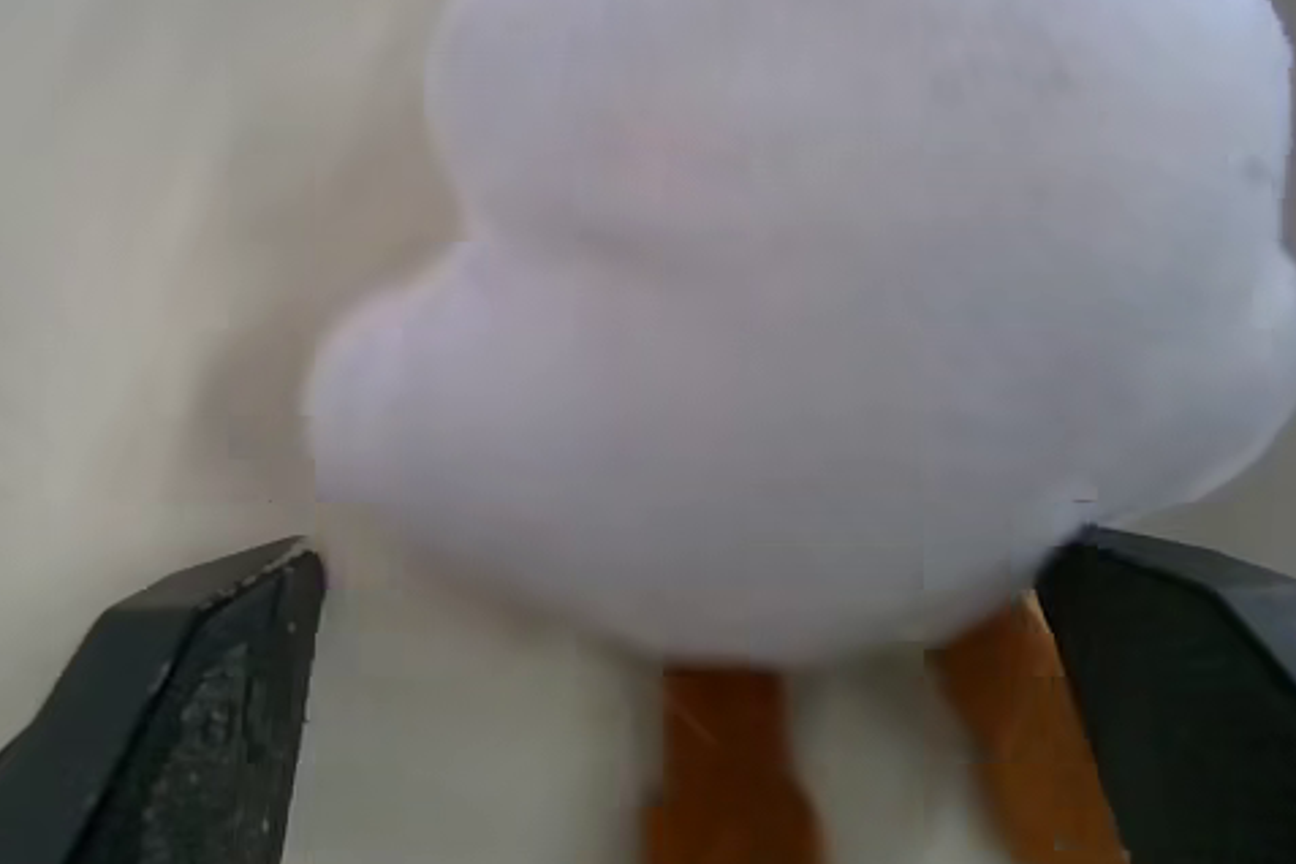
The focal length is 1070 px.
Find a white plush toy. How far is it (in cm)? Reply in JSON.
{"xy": [835, 270], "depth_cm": 8.0}
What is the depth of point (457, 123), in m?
0.10
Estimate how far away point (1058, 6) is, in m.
0.08
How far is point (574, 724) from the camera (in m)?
0.11
